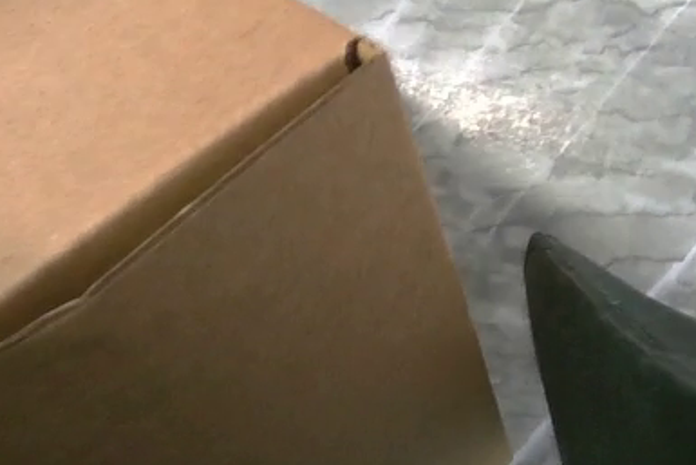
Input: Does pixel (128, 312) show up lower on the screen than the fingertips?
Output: yes
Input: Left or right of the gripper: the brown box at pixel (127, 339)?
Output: left
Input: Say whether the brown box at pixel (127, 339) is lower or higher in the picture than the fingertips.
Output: lower
